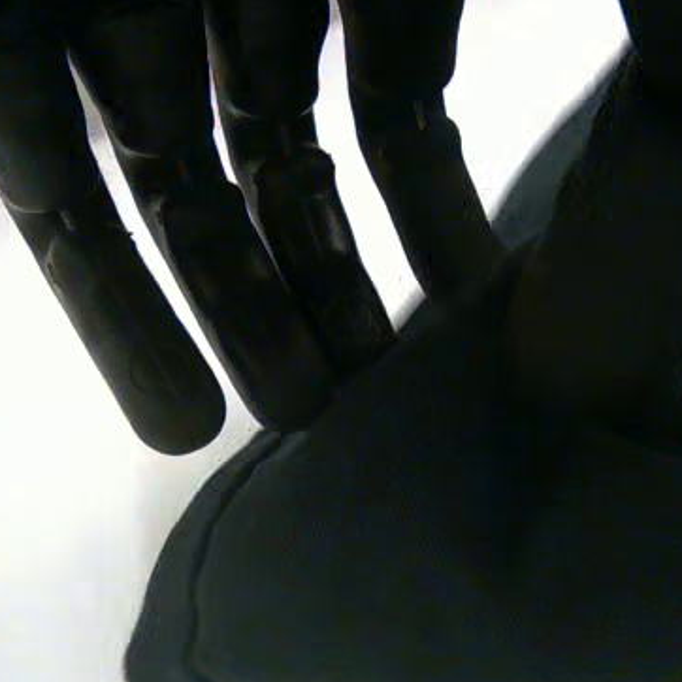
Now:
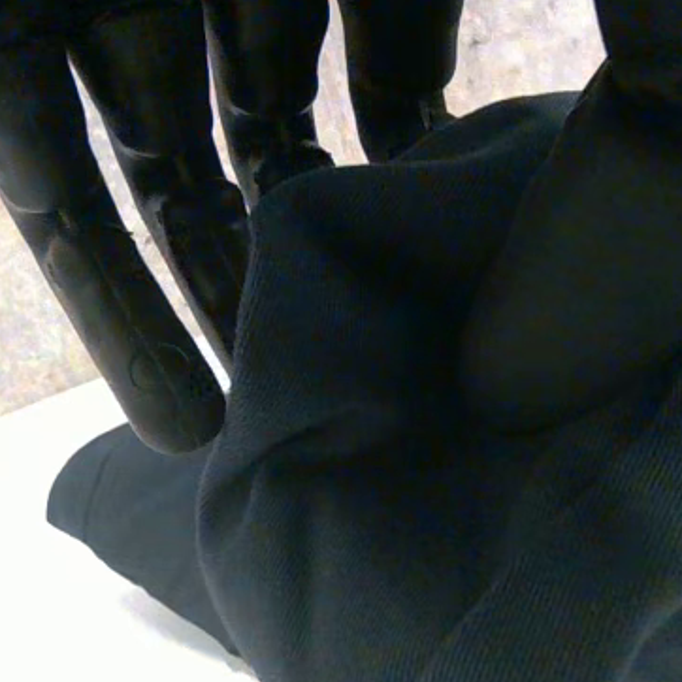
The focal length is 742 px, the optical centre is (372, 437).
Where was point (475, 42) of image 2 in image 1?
out of view
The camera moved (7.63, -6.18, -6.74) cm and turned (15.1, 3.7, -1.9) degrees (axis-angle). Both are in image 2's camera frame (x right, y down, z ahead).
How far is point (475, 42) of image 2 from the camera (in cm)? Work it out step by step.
In image 1: out of view, so can't triangulate
Estimated depth ≈ 68.2 cm
